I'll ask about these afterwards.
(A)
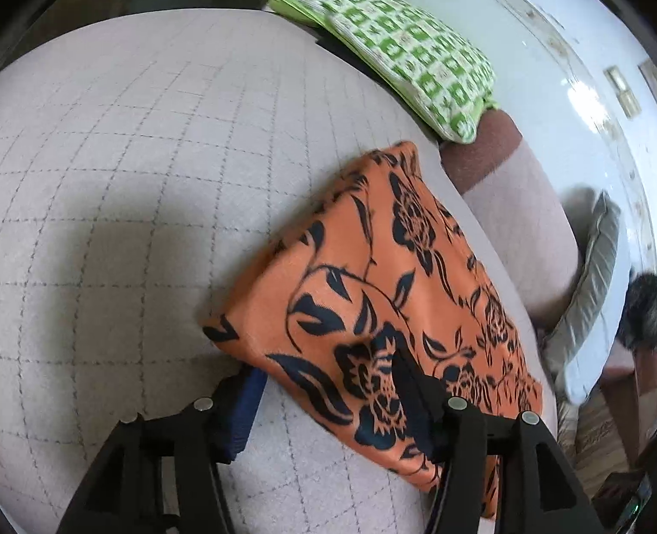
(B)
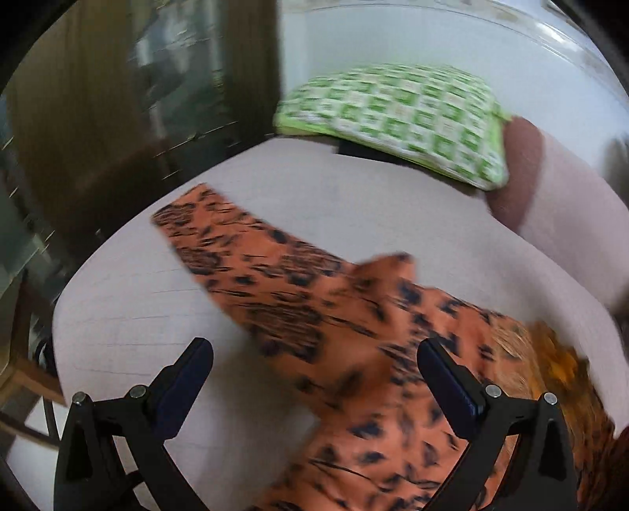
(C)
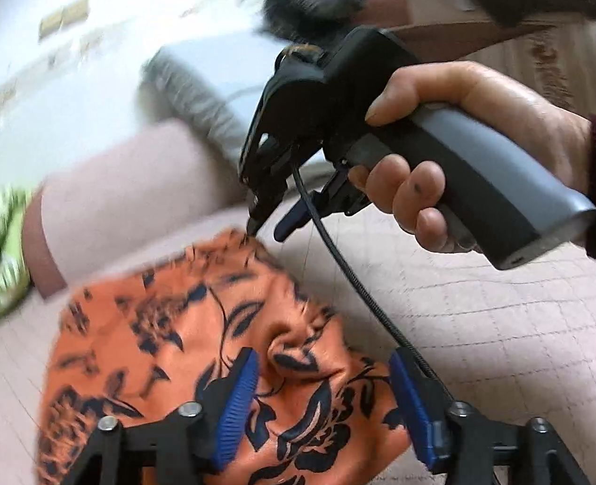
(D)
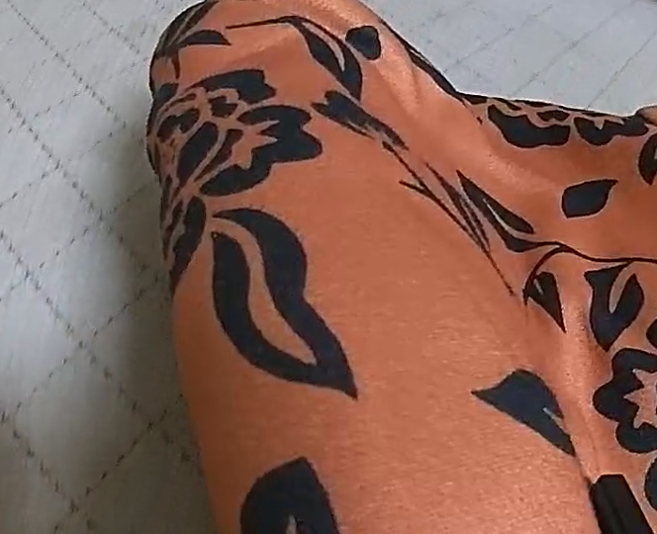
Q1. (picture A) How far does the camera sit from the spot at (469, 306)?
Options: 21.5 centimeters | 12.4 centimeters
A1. 21.5 centimeters

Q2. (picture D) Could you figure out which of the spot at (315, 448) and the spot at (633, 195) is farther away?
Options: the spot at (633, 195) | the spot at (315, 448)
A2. the spot at (633, 195)

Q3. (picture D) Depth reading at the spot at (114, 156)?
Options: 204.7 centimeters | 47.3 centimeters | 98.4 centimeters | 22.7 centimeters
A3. 22.7 centimeters

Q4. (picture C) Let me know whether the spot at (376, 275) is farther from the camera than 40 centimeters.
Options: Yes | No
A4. No

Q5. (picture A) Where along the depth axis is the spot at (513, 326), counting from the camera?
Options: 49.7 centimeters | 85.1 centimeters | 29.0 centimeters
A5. 29.0 centimeters

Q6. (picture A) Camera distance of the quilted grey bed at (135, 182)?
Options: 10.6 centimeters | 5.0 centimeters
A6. 10.6 centimeters

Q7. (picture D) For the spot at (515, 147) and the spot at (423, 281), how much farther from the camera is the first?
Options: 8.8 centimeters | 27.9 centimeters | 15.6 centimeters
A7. 8.8 centimeters

